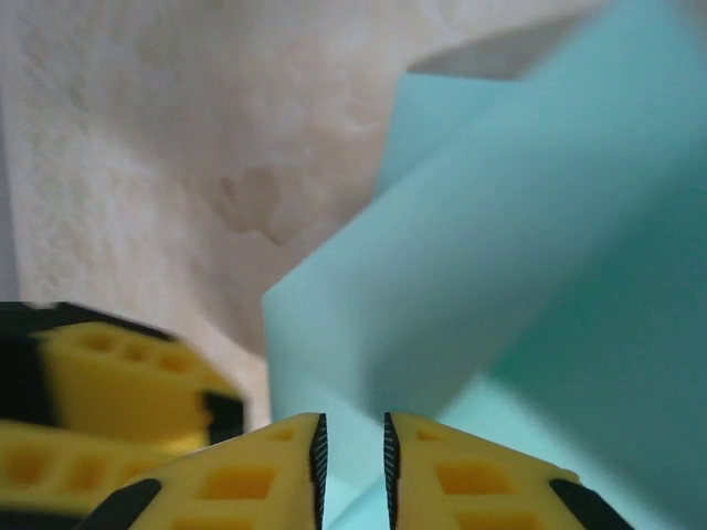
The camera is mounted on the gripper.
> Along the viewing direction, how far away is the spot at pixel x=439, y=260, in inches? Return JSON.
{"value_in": 4.2}
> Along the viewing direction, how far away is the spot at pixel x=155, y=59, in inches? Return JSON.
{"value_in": 8.2}
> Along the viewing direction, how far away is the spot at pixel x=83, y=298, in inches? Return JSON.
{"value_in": 13.9}
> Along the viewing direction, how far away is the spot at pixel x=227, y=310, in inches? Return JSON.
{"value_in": 7.5}
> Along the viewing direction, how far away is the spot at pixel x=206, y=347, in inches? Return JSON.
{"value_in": 8.3}
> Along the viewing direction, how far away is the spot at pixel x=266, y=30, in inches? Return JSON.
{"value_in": 5.8}
